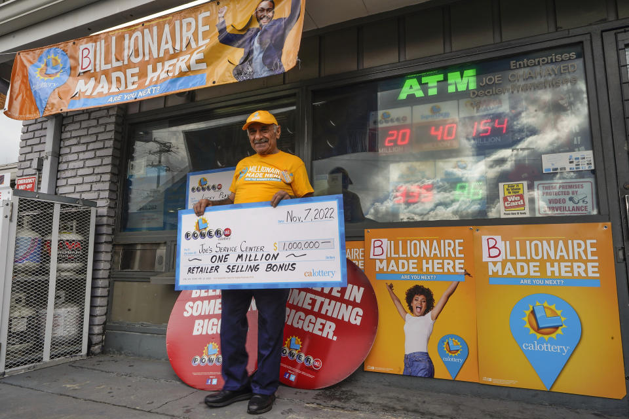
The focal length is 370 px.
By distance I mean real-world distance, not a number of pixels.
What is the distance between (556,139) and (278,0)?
91.0 inches

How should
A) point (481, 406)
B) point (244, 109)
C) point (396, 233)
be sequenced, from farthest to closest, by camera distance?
point (244, 109) → point (396, 233) → point (481, 406)

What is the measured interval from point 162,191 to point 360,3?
2.73 m

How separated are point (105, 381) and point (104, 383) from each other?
7cm

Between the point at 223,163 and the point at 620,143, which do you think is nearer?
the point at 620,143

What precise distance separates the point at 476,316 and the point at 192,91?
11.7 feet

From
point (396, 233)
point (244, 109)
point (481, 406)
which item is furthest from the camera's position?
point (244, 109)

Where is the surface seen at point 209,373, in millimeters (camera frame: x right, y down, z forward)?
(-815, 1272, 2889)

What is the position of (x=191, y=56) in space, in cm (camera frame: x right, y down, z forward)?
(-100, -124, 302)

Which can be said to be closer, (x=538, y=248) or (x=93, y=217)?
(x=538, y=248)

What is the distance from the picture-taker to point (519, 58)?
2922 millimetres

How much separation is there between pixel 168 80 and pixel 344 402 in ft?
9.25

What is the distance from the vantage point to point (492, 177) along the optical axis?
2885 mm

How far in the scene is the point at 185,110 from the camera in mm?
4078

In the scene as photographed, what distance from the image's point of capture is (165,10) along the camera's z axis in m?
3.31

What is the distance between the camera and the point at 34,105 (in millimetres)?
3604

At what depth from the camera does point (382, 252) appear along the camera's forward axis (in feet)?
9.98

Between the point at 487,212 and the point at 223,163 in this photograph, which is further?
the point at 223,163

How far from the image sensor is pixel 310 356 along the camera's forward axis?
9.30 ft

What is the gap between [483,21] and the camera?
3.02 m

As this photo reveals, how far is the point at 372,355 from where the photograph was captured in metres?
2.93

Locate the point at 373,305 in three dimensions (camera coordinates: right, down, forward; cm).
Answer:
(46, 74, 289)

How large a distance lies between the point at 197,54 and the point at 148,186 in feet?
5.92
